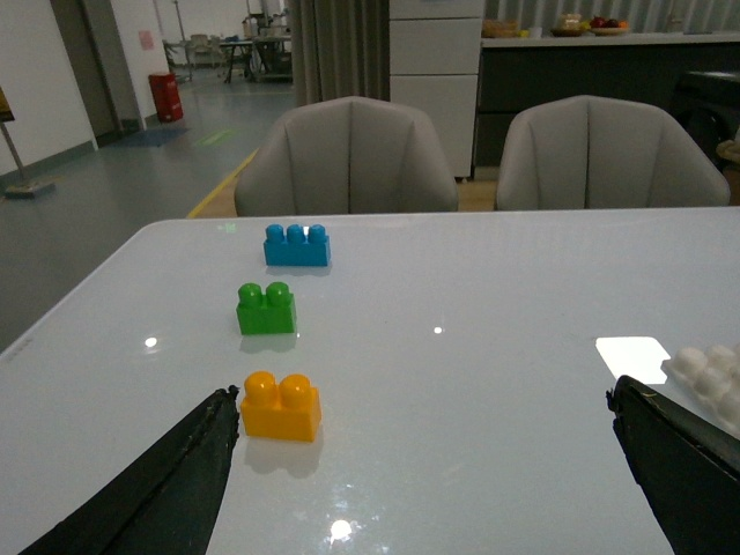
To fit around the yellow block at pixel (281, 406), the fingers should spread 6.8 centimetres.
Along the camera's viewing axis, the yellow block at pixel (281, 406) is 39.4 centimetres out.
